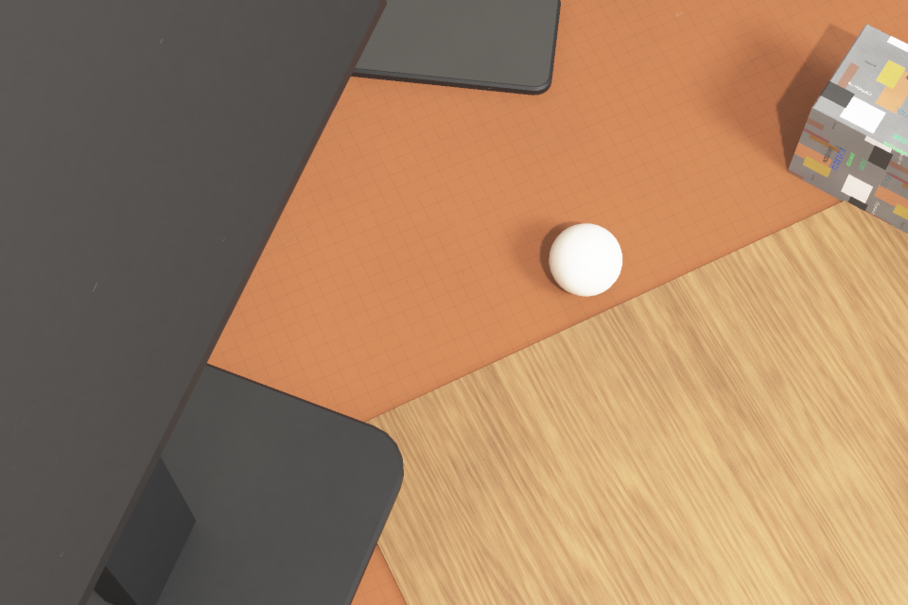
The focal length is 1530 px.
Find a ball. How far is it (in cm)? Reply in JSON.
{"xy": [585, 259], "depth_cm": 82.5}
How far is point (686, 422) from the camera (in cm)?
82.4
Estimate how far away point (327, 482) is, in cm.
80.1
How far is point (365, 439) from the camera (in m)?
0.811
